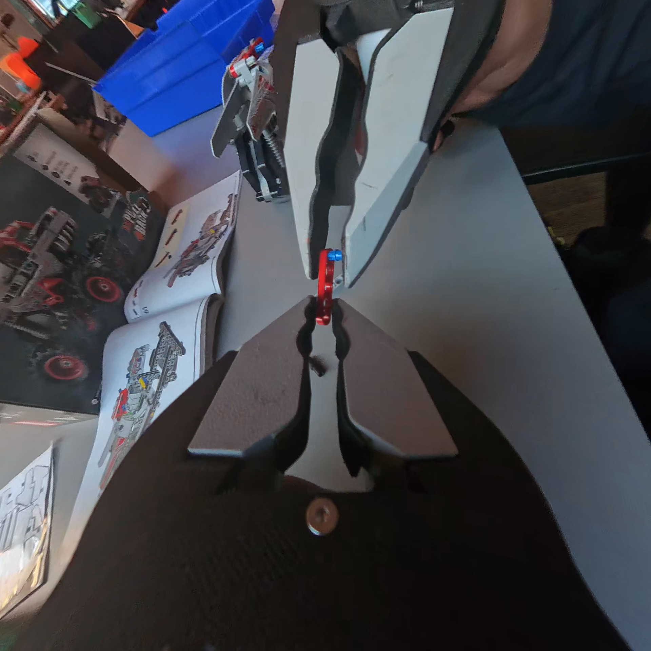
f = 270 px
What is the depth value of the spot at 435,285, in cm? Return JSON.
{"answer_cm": 17.1}
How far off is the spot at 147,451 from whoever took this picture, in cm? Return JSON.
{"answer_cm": 6.4}
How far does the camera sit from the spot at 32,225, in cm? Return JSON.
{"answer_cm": 23.9}
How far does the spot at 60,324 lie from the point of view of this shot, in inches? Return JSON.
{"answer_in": 9.4}
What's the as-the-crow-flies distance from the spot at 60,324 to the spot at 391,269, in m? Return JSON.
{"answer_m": 0.284}
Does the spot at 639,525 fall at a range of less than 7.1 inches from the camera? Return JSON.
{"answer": true}
